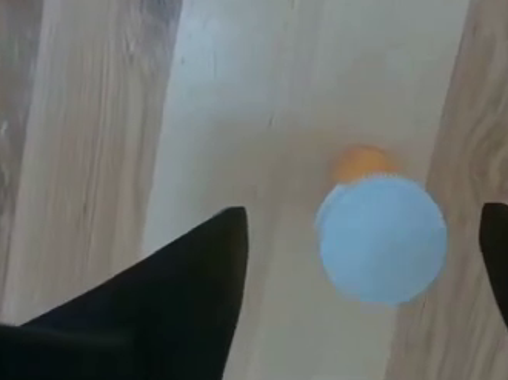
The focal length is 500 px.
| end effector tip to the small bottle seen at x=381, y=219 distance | 1 cm |
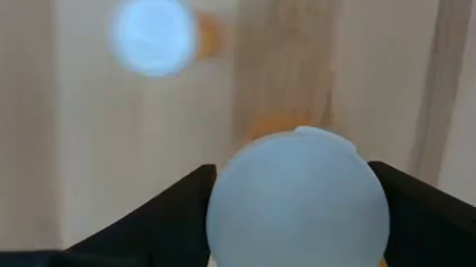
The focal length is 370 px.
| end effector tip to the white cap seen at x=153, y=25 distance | 6 cm |
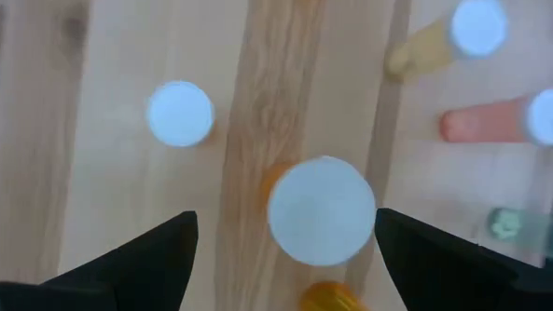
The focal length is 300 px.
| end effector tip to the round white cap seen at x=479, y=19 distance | 12 cm |
